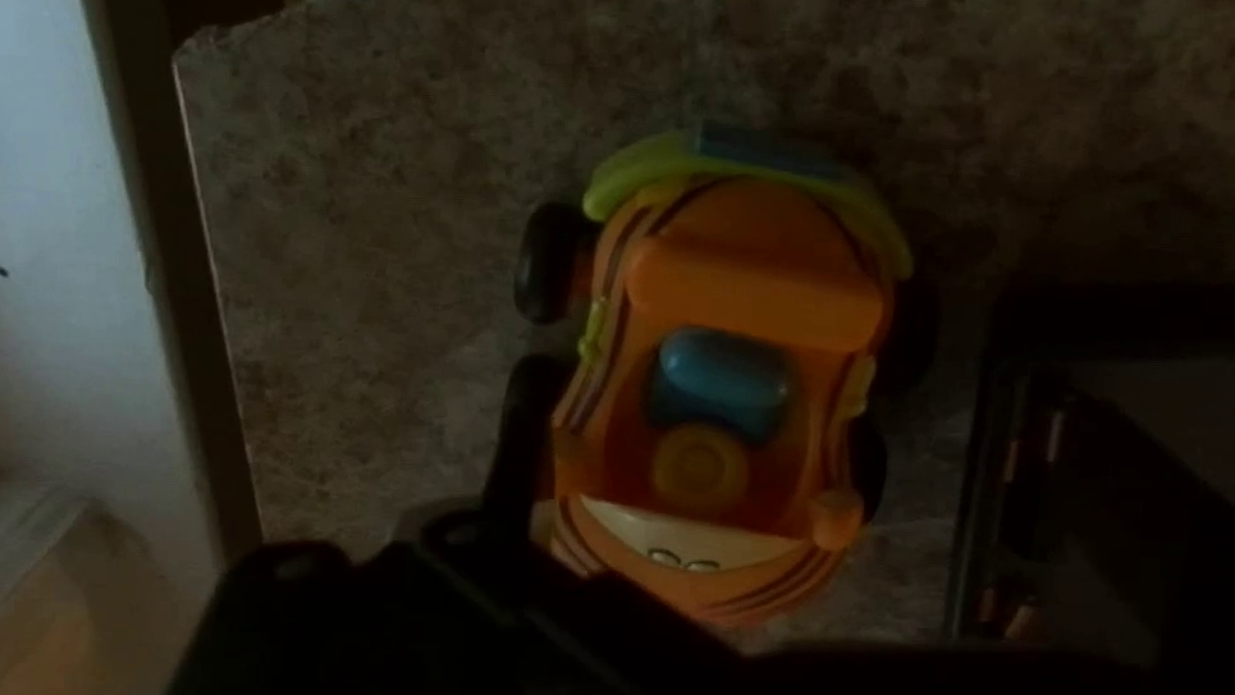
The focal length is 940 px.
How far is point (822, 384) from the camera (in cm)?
18.8
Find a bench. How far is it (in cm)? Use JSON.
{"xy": [384, 227], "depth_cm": 24.2}
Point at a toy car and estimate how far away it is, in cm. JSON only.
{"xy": [722, 382], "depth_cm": 18.5}
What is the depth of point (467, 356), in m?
0.257
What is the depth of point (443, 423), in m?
0.267
